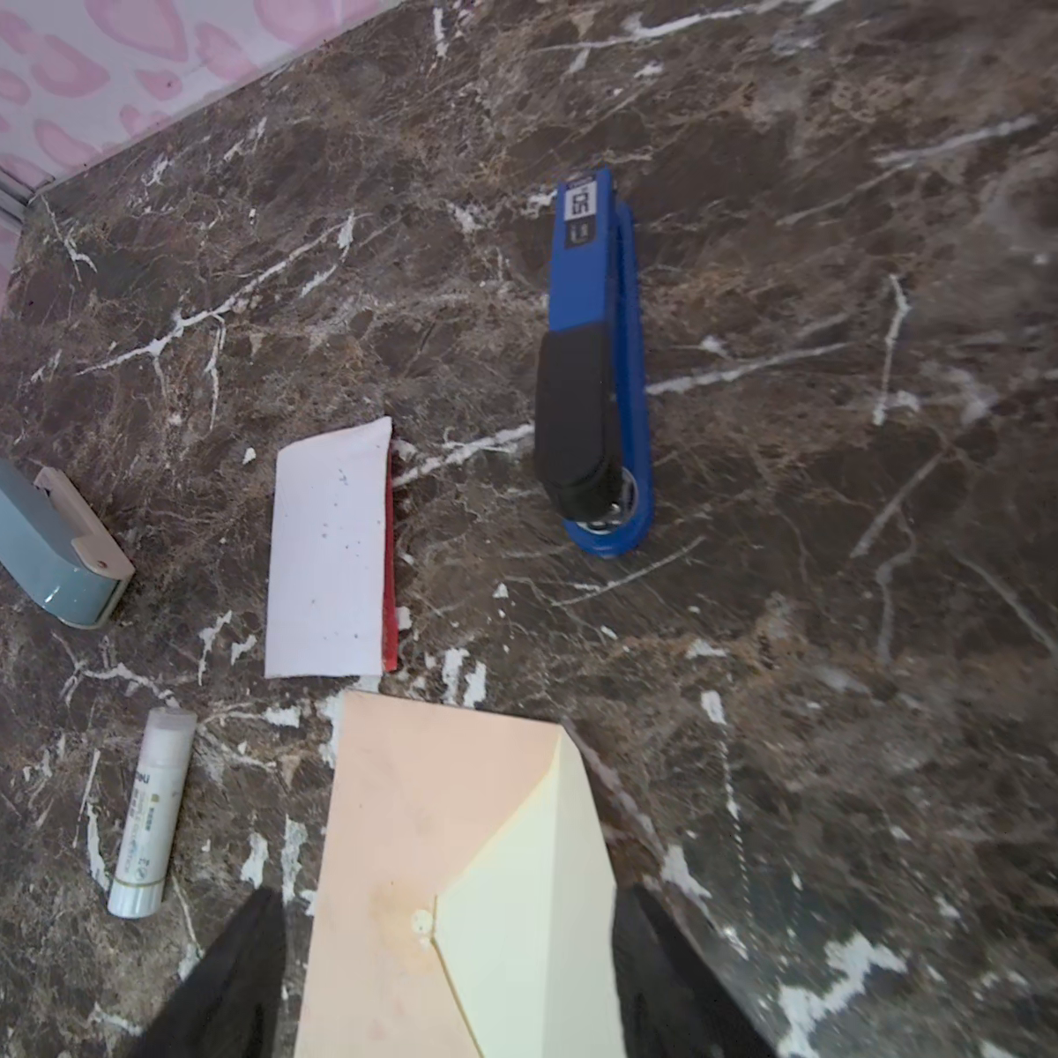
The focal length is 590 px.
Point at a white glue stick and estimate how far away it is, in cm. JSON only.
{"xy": [170, 729], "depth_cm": 32.4}
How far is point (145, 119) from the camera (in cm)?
54.3
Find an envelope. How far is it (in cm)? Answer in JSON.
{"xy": [464, 901], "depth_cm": 24.8}
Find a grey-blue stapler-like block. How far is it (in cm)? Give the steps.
Pixel: (34, 523)
Endpoints: (3, 563), (82, 498)
Size in pixels = sqrt((82 - 3)**2 + (563 - 498)**2) = 102 px
Real size ~ 7.0 cm
Depth = focal length * real size / size in pixels = 590 * 7.0 / 102 = 40.5 cm
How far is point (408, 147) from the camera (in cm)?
35.8
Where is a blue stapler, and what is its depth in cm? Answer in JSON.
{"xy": [593, 416], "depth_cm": 20.3}
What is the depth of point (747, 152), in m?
0.258
